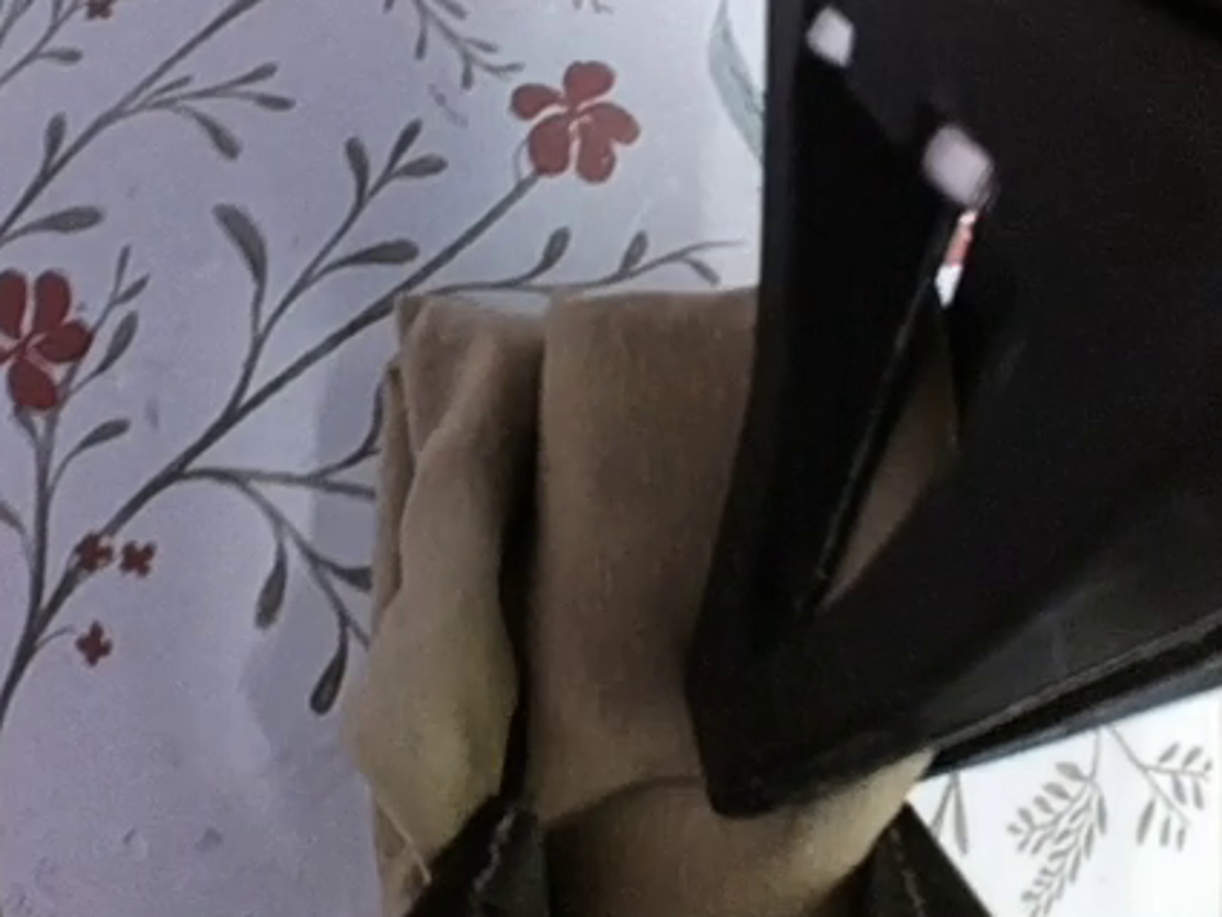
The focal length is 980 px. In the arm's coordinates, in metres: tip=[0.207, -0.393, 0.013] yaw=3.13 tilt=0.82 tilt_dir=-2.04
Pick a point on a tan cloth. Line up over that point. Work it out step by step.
Tan cloth: at (562, 447)
Where the gripper would land: (694, 841)
Gap right in the picture ≈ -0.015 m
Gap up in the picture ≈ 0.041 m
Picture right, in the arm's axes = (cos(yaw), sin(yaw)) = (cos(3.13), sin(3.13)) = (-1.000, 0.012)
Picture up, in the arm's axes = (-sin(yaw), cos(yaw)) = (-0.012, -1.000)
Move = gap right × picture right + gap up × picture up = -0.015 × (-1.000, 0.012) + 0.041 × (-0.012, -1.000) = (0.015, -0.041) m
Goal = tip + move = (0.207, -0.393) + (0.015, -0.041) = (0.222, -0.434) m
Length of the move = √(0.015² + (-0.041)²) = 0.044 m
Lined up before moving (within 0.02 m)? 0.044 ≥ 0.02, so no
